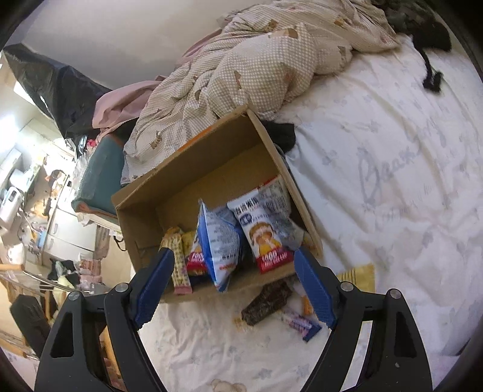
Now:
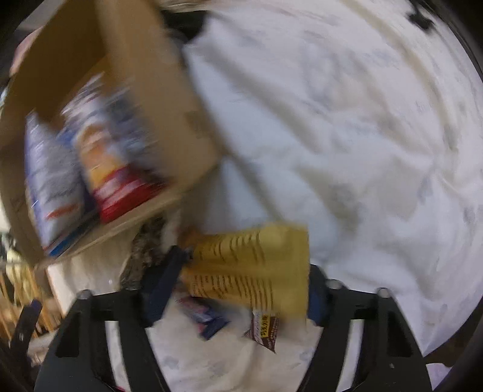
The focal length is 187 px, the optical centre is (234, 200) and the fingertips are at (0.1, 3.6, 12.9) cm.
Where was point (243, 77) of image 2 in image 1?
[327, 188]
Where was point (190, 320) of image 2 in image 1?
[296, 331]
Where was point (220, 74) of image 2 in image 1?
[312, 183]
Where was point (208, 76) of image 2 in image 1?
[305, 185]
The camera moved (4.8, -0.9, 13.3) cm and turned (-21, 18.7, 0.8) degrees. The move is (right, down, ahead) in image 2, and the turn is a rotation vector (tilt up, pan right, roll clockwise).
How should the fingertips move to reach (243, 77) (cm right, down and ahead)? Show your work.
Match in image 1: (327, 188)
Lens distortion: too large to triangulate
Estimated depth ≈ 14.1 cm
Right of the camera ≈ 0.9 cm
Down from the camera ≈ -11.2 cm
From the fingertips = (right, down, depth) − fingertips = (0.9, -11.2, 14.1) − (0.1, 3.6, 12.9) = (0.8, -14.8, 1.2) cm
Would closing now pinch that exact spot? no
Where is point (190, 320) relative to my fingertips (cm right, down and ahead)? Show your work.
Match in image 1: (296, 331)
Lens distortion: too large to triangulate
Estimated depth ≈ 14.5 cm
Right of the camera ≈ -4.0 cm
Down from the camera ≈ 11.2 cm
From the fingertips = (right, down, depth) − fingertips = (-4.0, 11.2, 14.5) − (0.1, 3.6, 12.9) = (-4.1, 7.6, 1.6) cm
Would closing now pinch that exact spot? no
